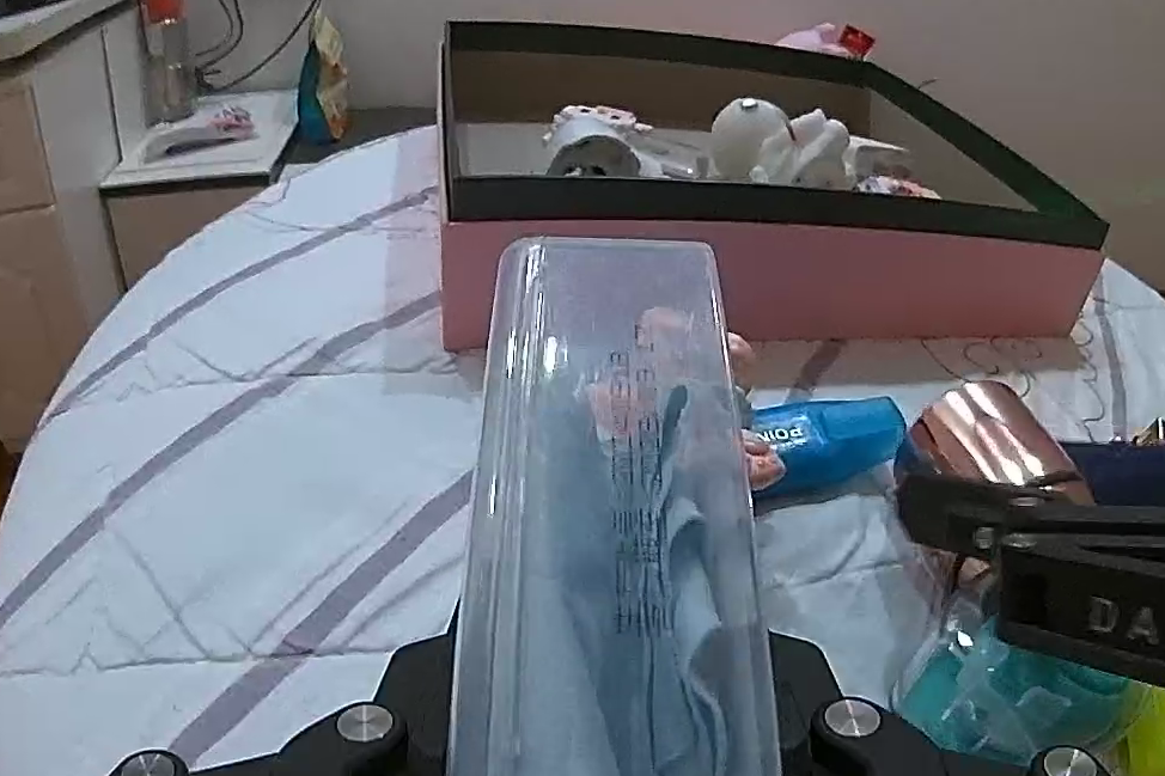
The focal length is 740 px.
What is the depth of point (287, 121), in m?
1.105
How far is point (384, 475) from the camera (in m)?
0.184
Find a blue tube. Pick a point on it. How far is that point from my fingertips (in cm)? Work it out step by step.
Where the fingertips would meet: at (596, 582), depth ≈ 13.1 cm
Blue tube: at (825, 443), depth ≈ 19.6 cm
Ahead = object depth - fingertip depth = 19.6 - 13.1 = 6.5 cm
Right of the fingertips ≈ 6.3 cm
Down from the fingertips ≈ -2.0 cm
Total distance = √(ahead² + right² + down²) = √(6.5² + 6.3² + (-2.0)²) = 9.3 cm
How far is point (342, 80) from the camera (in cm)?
114.7
